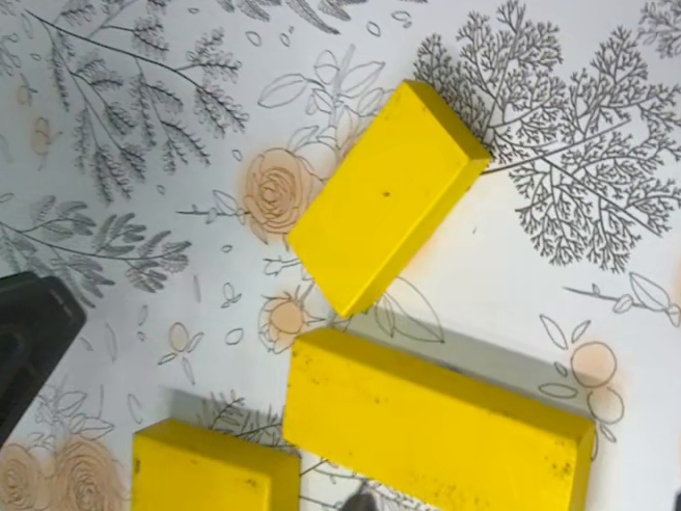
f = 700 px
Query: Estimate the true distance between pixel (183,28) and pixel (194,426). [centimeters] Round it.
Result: The distance is about 13 centimeters.
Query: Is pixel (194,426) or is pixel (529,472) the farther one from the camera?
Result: Pixel (194,426).
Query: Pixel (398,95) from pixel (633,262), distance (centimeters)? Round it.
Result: 7 centimeters or so.
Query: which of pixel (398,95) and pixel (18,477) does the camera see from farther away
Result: Pixel (18,477) is further.
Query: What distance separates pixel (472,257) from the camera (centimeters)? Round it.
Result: It's roughly 20 centimeters from the lens.
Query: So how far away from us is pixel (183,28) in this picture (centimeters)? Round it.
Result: Around 25 centimeters.
